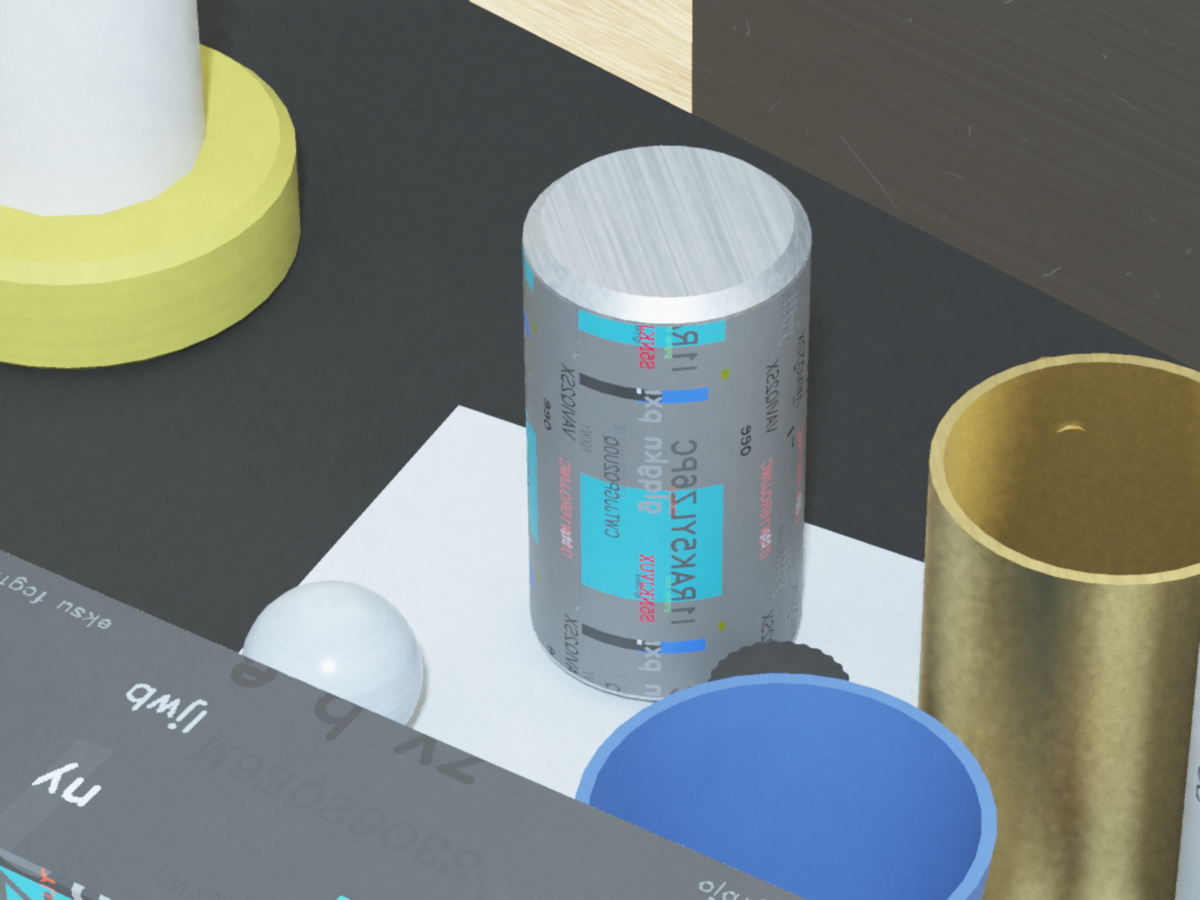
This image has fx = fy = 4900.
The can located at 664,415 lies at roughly 1.11 meters from the camera.
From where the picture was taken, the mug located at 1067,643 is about 1.04 meters away.
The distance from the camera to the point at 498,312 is 1.29 meters.
